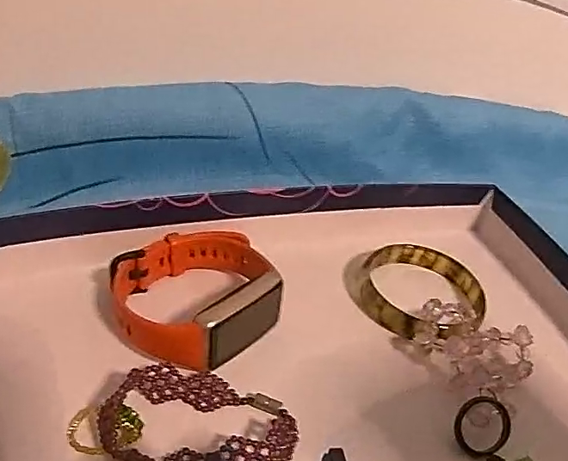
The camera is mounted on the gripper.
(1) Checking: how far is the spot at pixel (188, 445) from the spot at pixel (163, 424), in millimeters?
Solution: About 11 mm.
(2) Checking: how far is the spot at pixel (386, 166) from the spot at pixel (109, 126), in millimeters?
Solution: About 186 mm.
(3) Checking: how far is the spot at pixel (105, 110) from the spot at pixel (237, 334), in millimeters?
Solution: About 173 mm.
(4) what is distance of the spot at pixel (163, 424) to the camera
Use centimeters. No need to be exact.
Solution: Maybe 17 cm.
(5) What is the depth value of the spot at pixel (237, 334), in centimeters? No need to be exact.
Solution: Depth: 19 cm.
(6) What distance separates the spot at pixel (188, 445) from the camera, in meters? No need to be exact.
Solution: Maybe 0.16 m.
